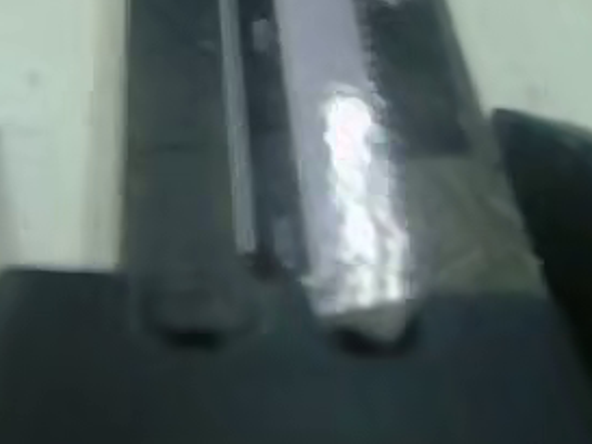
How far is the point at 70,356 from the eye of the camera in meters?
0.051

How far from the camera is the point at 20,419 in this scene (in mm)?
47

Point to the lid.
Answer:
[289, 72]

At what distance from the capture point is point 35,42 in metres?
0.112

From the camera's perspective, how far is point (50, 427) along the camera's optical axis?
0.153 ft

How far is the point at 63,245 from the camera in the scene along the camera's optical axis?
9.9 centimetres

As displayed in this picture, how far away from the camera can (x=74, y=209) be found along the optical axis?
101 mm

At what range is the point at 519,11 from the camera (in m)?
0.129

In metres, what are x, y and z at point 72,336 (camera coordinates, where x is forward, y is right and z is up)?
(0.052, -0.019, -0.010)

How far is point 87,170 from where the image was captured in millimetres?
104
